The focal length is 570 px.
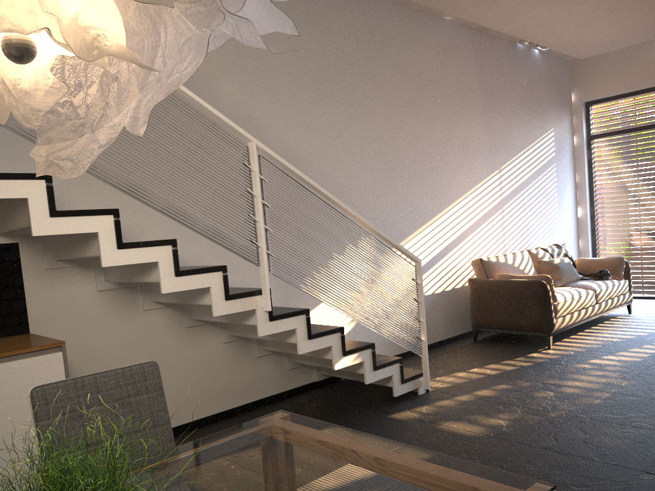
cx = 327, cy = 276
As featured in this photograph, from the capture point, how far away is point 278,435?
1752 millimetres

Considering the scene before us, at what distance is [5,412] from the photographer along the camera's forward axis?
8.87 ft

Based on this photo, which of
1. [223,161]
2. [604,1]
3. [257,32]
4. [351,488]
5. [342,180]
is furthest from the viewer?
[604,1]

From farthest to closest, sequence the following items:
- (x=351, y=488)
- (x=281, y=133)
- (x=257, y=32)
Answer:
(x=281, y=133)
(x=351, y=488)
(x=257, y=32)

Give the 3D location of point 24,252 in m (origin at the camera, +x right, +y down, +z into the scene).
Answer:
(-1.78, -0.14, 3.32)

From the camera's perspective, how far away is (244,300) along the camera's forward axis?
331 cm

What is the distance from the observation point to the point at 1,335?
3223 mm

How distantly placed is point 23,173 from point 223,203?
100cm

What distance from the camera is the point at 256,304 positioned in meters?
3.36

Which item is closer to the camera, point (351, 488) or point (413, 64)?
point (351, 488)

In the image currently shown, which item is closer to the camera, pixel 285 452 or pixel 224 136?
pixel 285 452

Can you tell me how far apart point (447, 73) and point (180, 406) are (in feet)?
14.8

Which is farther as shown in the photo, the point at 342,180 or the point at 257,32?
the point at 342,180

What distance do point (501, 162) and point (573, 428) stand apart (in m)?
4.26

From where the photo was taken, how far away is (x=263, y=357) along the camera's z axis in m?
4.51

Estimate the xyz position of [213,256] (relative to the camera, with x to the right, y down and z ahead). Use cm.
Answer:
(-85, -15, 419)

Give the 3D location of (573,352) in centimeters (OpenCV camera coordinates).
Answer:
(232, 72, 535)

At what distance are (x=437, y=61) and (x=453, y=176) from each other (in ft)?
4.04

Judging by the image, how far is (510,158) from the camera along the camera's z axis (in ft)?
23.4

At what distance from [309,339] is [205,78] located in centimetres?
207

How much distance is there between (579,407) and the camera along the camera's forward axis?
384cm

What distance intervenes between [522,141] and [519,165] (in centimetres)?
33

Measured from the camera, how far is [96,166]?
2.67m
